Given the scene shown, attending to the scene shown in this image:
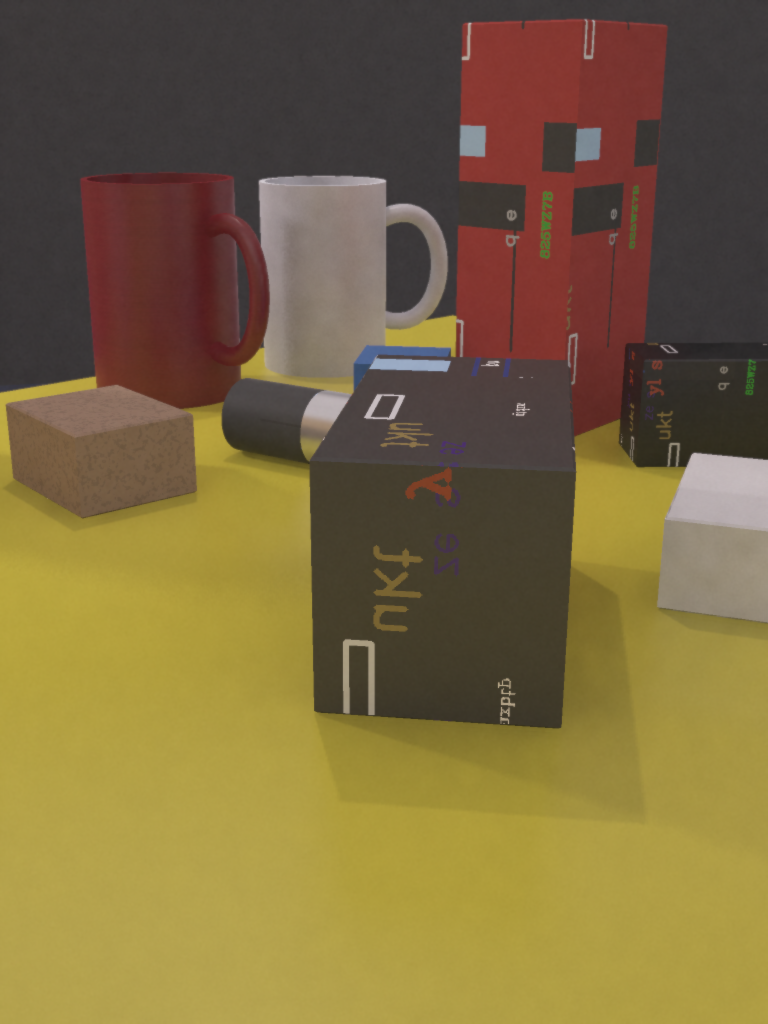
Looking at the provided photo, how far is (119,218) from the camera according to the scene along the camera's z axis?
23.48 inches

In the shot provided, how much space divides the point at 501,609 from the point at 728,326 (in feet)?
11.309

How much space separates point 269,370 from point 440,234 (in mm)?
126

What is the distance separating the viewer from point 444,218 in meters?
3.308

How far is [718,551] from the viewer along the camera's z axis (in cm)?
37.9

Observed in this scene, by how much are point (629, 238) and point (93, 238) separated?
26.3cm

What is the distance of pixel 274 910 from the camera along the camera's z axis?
250mm

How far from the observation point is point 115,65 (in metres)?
3.031

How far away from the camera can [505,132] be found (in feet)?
1.795

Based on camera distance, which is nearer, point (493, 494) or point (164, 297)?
point (493, 494)

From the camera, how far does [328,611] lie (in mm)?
316

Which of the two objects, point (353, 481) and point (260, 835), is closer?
point (260, 835)

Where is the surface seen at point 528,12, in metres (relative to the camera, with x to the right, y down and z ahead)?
(0.375, -1.297, 3.172)

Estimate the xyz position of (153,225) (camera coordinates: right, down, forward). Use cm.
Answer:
(-11.2, -14.0, 59.5)

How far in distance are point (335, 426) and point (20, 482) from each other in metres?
0.229

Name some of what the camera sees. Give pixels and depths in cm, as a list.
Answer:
- battery [279, 418]: 52.5 cm

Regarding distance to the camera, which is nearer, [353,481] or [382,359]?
[353,481]

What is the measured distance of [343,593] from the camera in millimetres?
314
